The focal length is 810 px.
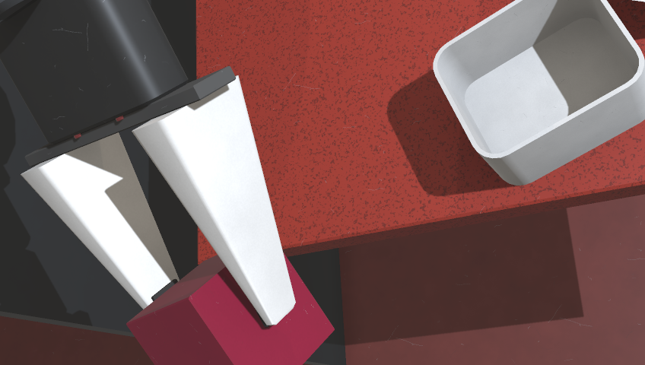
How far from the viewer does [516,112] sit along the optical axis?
0.605 metres

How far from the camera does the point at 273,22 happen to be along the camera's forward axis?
0.735m

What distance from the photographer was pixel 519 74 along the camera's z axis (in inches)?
24.09

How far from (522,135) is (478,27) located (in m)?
0.090

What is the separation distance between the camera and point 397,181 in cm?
63.7

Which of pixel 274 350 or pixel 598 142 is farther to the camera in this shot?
pixel 598 142

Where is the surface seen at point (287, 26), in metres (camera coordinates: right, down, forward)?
(-0.031, -0.141, 0.727)

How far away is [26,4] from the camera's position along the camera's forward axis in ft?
1.092

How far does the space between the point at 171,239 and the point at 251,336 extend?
75.5 cm

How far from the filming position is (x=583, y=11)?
59.2cm

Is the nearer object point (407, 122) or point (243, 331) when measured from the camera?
point (243, 331)

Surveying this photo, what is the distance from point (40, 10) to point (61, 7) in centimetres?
1.4

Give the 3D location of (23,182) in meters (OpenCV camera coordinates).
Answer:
(-0.320, 0.000, 0.863)

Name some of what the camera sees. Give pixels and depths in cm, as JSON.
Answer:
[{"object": "block", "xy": [227, 323], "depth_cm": 34.5}, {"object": "bin", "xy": [543, 84], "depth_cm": 60.1}]

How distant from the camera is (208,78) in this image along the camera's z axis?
1.008ft

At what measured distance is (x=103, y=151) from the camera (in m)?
0.387

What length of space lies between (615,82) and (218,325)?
0.371 metres
